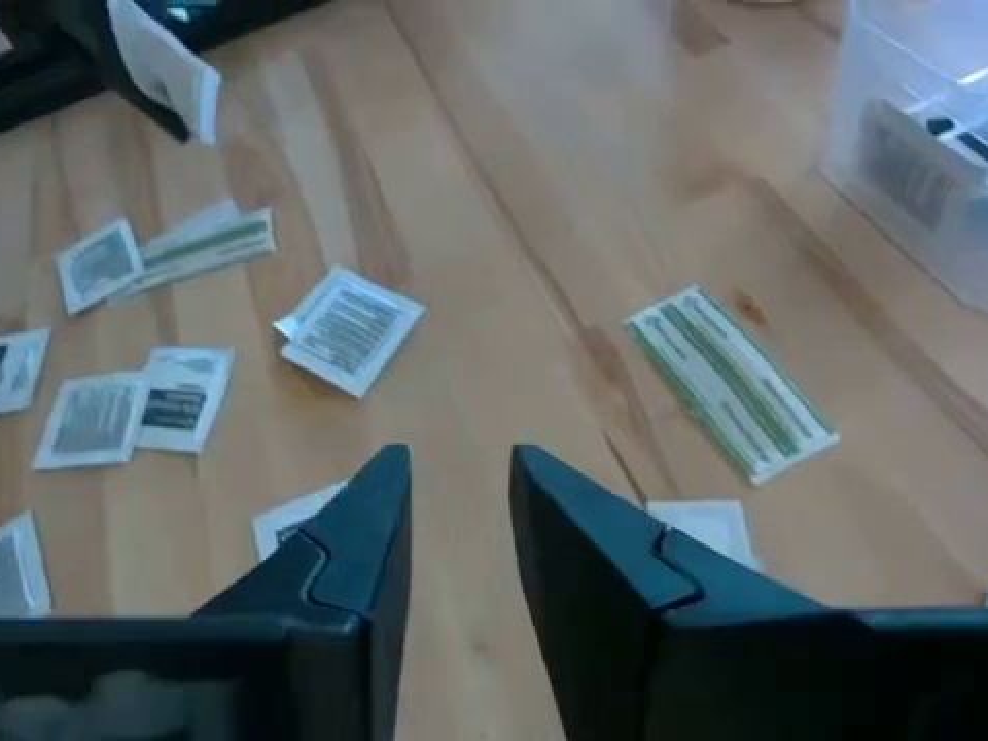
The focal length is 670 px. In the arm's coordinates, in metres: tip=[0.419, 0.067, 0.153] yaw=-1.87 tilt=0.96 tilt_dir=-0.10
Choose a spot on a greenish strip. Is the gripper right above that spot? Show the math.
Greenish strip: pixel (698, 340)
Spot straight below the gripper: (559, 651)
Offset right in the image ≈ 0.074 m
Offset up in the image ≈ 0.123 m
Image right, in the arm's axes = (cos(yaw), sin(yaw)) = (cos(-1.87), sin(-1.87)) = (-0.295, -0.956)
Image up, in the arm's axes = (-sin(yaw), cos(yaw)) = (0.956, -0.295)
Move = offset right × image right + offset up × image up = 0.074 × (-0.295, -0.956) + 0.123 × (0.956, -0.295) = (0.096, -0.107) m
New position = tip + move = (0.419, 0.067) + (0.096, -0.107) = (0.515, -0.040) m
Distance to move = √(0.096² + (-0.107)²) = 0.144 m
Lined up (within 0.02 m)? 0.144 ≥ 0.02, so no
